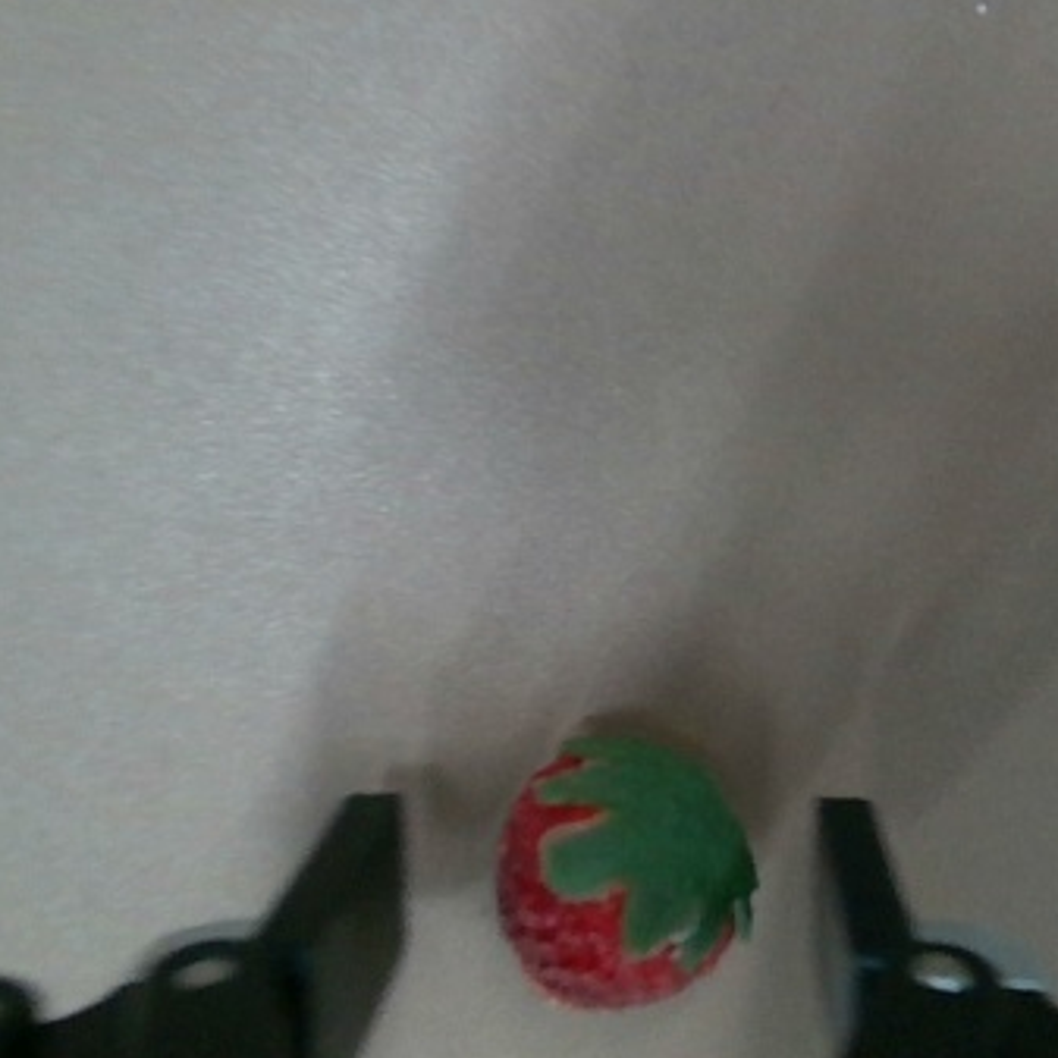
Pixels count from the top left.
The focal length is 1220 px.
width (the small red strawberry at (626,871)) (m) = 0.03
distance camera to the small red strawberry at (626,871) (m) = 0.14
